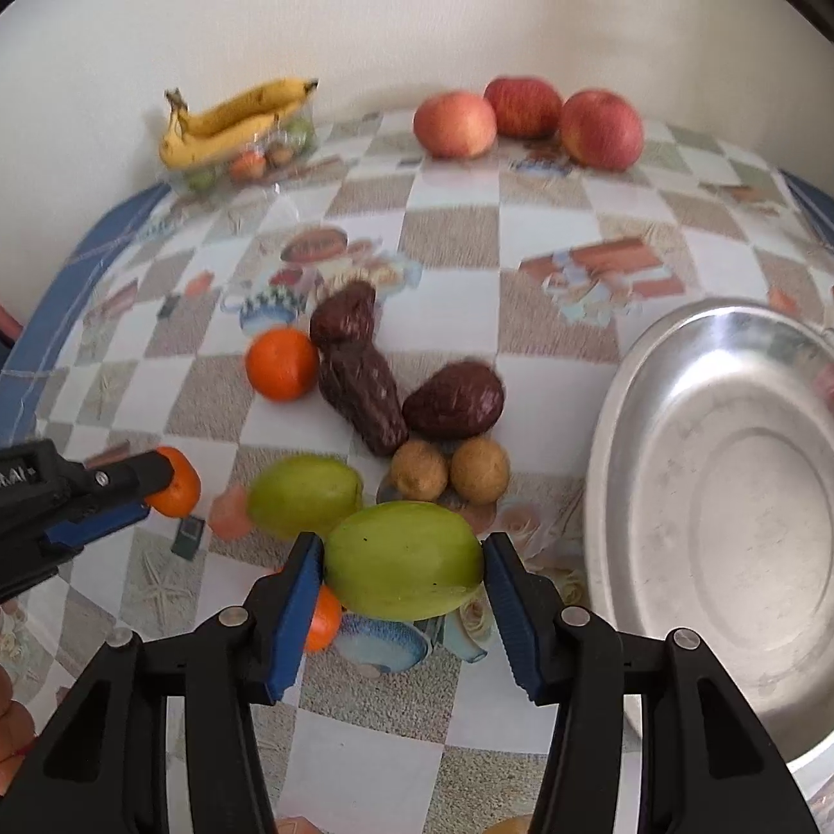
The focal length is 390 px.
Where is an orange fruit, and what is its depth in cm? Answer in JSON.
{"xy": [281, 363], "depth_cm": 18.4}
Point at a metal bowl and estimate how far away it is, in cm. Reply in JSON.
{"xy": [702, 415], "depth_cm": 15.4}
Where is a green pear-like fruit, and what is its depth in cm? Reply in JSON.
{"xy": [399, 560], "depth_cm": 10.5}
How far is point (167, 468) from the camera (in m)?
0.148
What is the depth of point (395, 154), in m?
0.303
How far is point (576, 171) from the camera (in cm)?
24.1
